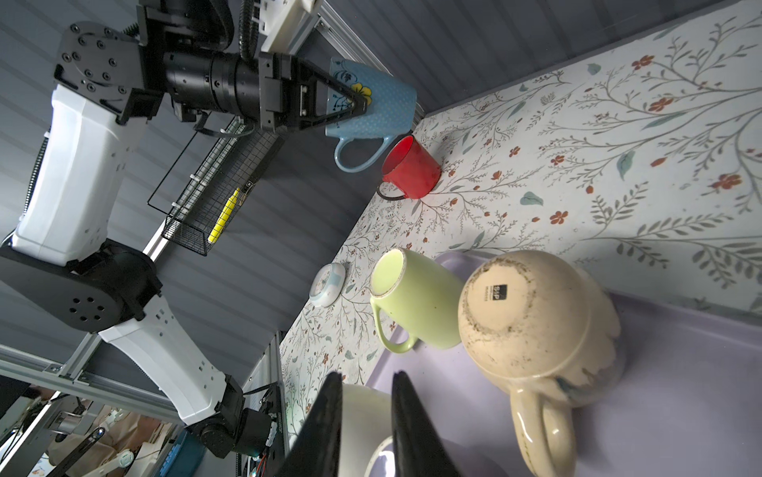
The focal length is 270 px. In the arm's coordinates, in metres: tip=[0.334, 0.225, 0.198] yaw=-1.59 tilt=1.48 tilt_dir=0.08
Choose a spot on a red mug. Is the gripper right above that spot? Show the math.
Red mug: pixel (412, 173)
Where the gripper would land: below the picture
Gap right in the picture ≈ -0.011 m
Gap up in the picture ≈ 0.409 m
Picture right, in the arm's axes = (cos(yaw), sin(yaw)) = (cos(-1.59), sin(-1.59)) = (-0.019, -1.000)
Picture up, in the arm's axes = (-sin(yaw), cos(yaw)) = (1.000, -0.019)
Move = gap right × picture right + gap up × picture up = -0.011 × (-0.019, -1.000) + 0.409 × (1.000, -0.019) = (0.409, 0.003) m
Target = tip + move = (0.334, 0.225) + (0.409, 0.003) = (0.743, 0.228) m
Length of the move = √(0.409² + 0.003²) = 0.409 m
Lined up (within 0.02 m)? 0.409 ≥ 0.02, so no
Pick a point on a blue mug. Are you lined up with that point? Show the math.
Blue mug: pixel (387, 111)
Where the gripper would land: below the picture
Gap right in the picture ≈ 0.040 m
Gap up in the picture ≈ 0.284 m
Picture right, in the arm's axes = (cos(yaw), sin(yaw)) = (cos(-1.59), sin(-1.59)) = (-0.019, -1.000)
Picture up, in the arm's axes = (-sin(yaw), cos(yaw)) = (1.000, -0.019)
Move = gap right × picture right + gap up × picture up = 0.040 × (-0.019, -1.000) + 0.284 × (1.000, -0.019) = (0.283, -0.045) m
Target = tip + move = (0.334, 0.225) + (0.283, -0.045) = (0.617, 0.180) m
Length of the move = √(0.283² + (-0.045)²) = 0.287 m
Lined up (within 0.02 m)? 0.287 ≥ 0.02, so no
